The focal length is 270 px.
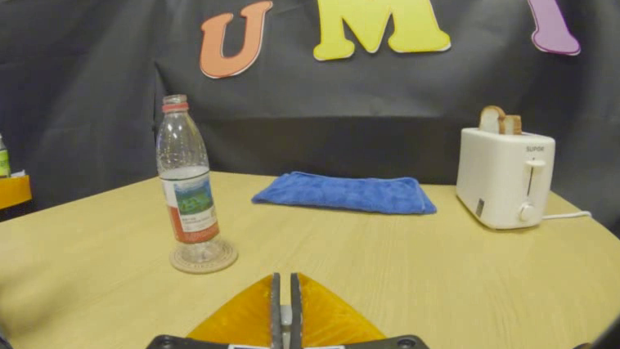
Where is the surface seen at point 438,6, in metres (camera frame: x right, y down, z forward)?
(0.326, -0.451, 0.442)

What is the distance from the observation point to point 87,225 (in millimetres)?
358

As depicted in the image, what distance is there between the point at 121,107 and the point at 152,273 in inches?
38.37

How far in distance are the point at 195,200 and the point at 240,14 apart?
83.5 cm

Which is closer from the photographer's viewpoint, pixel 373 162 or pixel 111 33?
pixel 373 162

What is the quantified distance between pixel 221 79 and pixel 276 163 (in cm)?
38.8

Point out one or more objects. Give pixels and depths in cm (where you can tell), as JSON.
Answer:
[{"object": "water bottle", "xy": [186, 184]}, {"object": "toaster", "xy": [504, 179], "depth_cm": 31.0}, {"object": "coaster", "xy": [204, 257], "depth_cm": 29.4}, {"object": "blue towel", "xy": [345, 193], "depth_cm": 52.1}]

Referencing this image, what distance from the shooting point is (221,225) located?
0.414 meters

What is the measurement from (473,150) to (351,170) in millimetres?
328

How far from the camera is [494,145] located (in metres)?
0.325

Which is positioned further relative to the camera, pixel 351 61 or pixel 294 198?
pixel 351 61

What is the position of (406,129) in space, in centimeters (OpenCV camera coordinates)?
(22.9, -11.8, 57.9)

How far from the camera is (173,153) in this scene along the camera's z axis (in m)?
0.258

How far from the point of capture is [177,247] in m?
0.328

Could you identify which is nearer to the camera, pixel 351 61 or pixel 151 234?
pixel 151 234

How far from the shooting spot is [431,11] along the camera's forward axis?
0.458m

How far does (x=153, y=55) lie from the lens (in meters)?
0.925

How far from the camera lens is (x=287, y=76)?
695 mm
